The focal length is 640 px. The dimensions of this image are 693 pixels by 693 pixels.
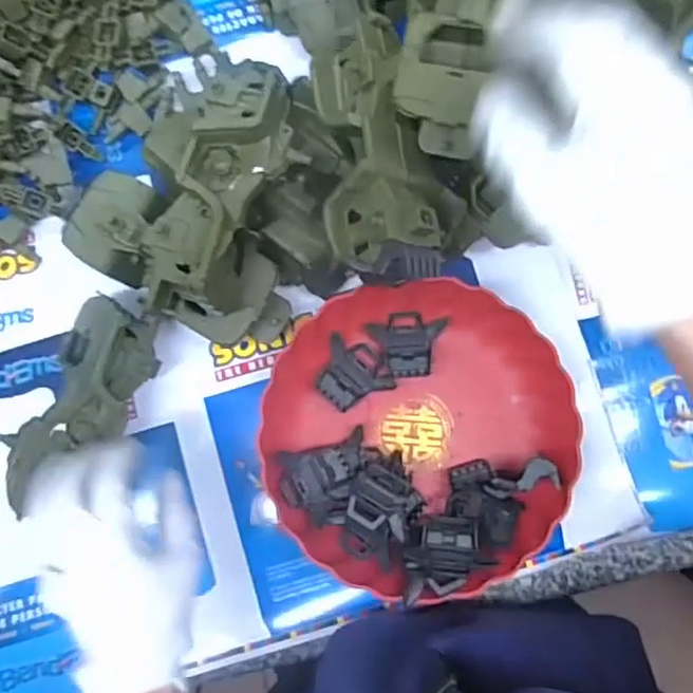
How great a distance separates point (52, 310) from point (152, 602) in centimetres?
30.0

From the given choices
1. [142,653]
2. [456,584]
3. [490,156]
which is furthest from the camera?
[456,584]

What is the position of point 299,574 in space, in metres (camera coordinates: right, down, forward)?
(-0.039, 0.190, 0.535)

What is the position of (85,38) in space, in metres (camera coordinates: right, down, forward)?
(-0.225, -0.265, 0.552)

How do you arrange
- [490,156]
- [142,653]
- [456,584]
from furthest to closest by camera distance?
1. [456,584]
2. [142,653]
3. [490,156]

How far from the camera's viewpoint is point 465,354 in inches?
21.45

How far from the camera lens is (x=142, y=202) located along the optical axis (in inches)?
19.97

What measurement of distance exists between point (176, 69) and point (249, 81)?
5.98 inches

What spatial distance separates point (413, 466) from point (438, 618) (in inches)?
4.69

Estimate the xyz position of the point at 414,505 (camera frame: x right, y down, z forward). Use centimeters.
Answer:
(5.5, 12.9, 52.1)

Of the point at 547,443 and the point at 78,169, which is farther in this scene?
the point at 78,169

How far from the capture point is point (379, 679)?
39.5 cm

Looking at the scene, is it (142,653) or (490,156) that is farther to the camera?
(142,653)

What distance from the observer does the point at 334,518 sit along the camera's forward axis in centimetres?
51.3

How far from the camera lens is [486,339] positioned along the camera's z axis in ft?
1.752

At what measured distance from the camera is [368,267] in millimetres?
447

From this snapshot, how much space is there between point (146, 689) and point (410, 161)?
14.75 inches

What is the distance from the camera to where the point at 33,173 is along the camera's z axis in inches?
21.88

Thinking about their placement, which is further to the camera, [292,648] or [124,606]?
[292,648]

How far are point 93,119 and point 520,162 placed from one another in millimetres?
422

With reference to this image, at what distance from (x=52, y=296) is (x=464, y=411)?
0.373m

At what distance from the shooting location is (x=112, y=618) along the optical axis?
36.9 cm

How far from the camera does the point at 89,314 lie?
1.704 ft
